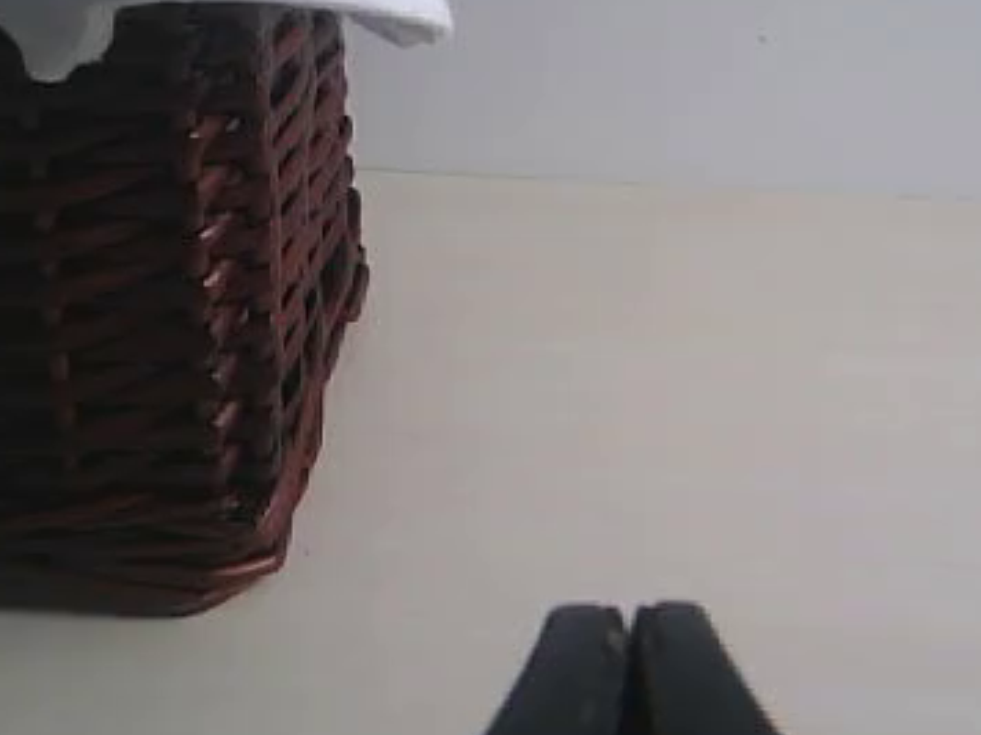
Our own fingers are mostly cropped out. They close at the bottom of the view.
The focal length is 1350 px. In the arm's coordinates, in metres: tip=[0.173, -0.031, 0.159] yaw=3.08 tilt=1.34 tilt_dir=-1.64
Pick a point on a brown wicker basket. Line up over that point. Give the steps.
Brown wicker basket: at (45, 312)
Where the gripper would land: below the picture
Offset right in the picture ≈ -0.150 m
Offset up in the picture ≈ 0.231 m
Picture right, in the arm's axes = (cos(yaw), sin(yaw)) = (cos(3.08), sin(3.08)) = (-0.998, 0.062)
Picture up, in the arm's axes = (-sin(yaw), cos(yaw)) = (-0.062, -0.998)
Move = offset right × picture right + offset up × picture up = -0.150 × (-0.998, 0.062) + 0.231 × (-0.062, -0.998) = (0.135, -0.240) m
Goal = tip + move = (0.173, -0.031) + (0.135, -0.240) = (0.308, -0.271) m
Length of the move = √(0.135² + (-0.240)²) = 0.275 m
Already lined up (within 0.02 m)? 0.275 ≥ 0.02, so no
